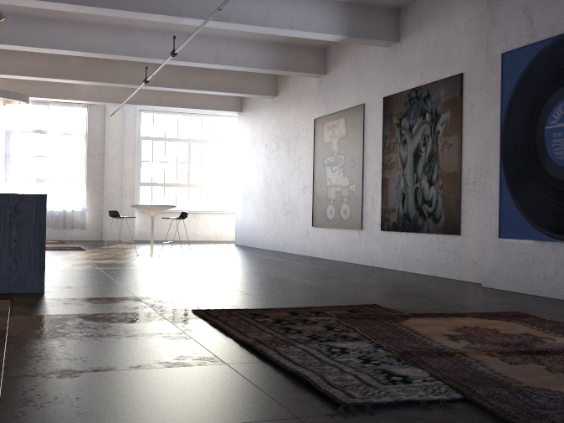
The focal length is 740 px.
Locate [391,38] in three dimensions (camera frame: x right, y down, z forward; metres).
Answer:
(1.66, -2.64, 11.20)

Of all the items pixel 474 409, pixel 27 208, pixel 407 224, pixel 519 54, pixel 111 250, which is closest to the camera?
pixel 474 409

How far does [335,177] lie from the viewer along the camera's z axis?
13.4 meters

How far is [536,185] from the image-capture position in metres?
7.75

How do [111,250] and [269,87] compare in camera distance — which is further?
[269,87]

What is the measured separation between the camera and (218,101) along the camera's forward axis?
757 inches

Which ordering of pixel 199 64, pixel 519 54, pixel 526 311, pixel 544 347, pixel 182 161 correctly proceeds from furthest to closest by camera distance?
1. pixel 182 161
2. pixel 199 64
3. pixel 519 54
4. pixel 526 311
5. pixel 544 347

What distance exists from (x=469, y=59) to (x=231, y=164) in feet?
44.7

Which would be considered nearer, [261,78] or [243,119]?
[261,78]

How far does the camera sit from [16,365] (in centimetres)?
388

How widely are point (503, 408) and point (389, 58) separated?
30.1 feet

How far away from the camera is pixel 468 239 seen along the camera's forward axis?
9.37 metres

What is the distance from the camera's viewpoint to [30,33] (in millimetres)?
12289

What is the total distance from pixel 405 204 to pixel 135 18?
15.3ft

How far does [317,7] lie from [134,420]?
8842 mm

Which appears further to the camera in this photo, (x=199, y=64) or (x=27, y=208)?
(x=199, y=64)

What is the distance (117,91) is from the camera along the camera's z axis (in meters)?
18.4

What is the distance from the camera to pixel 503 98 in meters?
8.34

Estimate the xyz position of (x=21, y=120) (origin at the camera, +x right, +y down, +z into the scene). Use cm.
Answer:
(-702, -246, 2029)

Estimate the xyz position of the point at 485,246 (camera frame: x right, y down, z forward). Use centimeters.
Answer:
(240, 41, 862)

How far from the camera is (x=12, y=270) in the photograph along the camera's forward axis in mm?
7270

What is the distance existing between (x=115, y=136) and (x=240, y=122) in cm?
386

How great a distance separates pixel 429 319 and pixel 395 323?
397 mm
